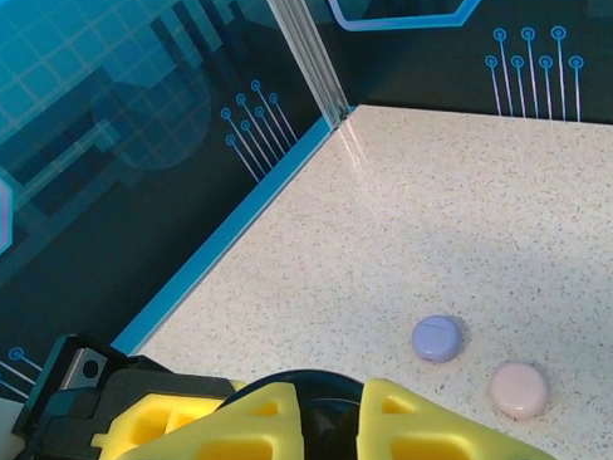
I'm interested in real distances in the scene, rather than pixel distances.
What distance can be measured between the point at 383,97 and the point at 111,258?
1.682 ft

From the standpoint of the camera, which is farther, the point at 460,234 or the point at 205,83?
the point at 205,83

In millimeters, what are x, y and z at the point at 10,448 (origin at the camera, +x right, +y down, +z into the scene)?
(-91, 67, 153)

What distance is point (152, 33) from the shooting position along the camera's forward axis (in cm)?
68.0

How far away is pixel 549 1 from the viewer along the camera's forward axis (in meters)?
0.553

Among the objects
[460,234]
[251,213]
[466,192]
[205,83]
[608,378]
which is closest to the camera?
[608,378]

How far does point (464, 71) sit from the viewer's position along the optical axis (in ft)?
2.298

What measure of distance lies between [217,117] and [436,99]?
0.348m

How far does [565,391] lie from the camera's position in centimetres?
42.0

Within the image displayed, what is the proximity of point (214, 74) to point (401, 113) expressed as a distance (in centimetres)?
30.9

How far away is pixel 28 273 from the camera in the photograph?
64.0 centimetres

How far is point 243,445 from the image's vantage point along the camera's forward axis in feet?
0.234

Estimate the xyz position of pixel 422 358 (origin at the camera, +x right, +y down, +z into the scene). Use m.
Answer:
(0.119, 0.131, 0.498)

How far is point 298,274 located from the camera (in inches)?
25.89

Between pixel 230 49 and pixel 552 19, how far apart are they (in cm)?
45.8

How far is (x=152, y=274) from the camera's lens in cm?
76.5

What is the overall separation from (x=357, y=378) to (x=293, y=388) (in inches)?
17.73

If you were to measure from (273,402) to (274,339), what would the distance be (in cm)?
52.6

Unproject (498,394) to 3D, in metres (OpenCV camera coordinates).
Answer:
(0.168, 0.144, 0.425)

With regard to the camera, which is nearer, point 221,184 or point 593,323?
point 593,323

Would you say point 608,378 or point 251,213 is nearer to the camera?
point 608,378

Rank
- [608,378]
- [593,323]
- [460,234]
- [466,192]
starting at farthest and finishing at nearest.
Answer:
[466,192]
[460,234]
[593,323]
[608,378]

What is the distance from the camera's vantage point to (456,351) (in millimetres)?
479
